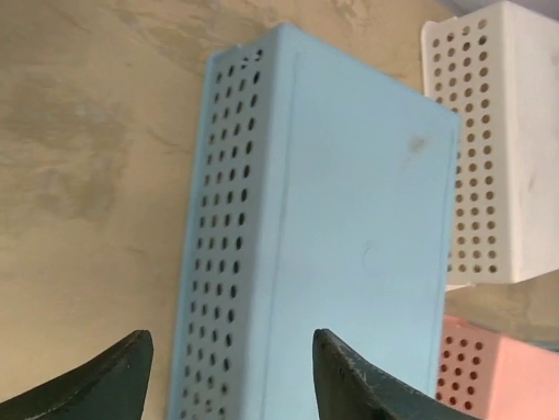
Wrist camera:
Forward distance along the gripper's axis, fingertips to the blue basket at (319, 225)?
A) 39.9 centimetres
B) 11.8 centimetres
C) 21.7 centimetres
B
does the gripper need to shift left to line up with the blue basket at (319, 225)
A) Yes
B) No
B
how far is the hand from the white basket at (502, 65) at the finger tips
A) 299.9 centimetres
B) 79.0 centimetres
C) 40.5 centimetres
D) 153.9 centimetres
C
